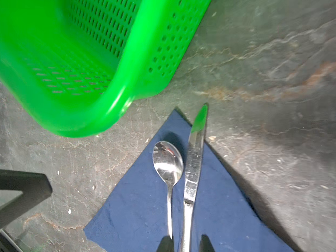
### So if I just push forward from here, do I pass within 0.039 m of the silver spoon at [168, 161]?
yes

### So if I just push forward from here, do I pass within 0.03 m of the silver knife at [192, 163]?
yes

### Could you work out the full three-part move from my fingertips to the green perforated basket at [72, 46]? (Unit: metres) Digits only. Count right and down and forward as positive.
[-0.127, -0.089, 0.172]

### How far does the arm still need to advance before the fingertips are even with the silver knife at [192, 163]? (Unit: metres) Digits only.
0.097

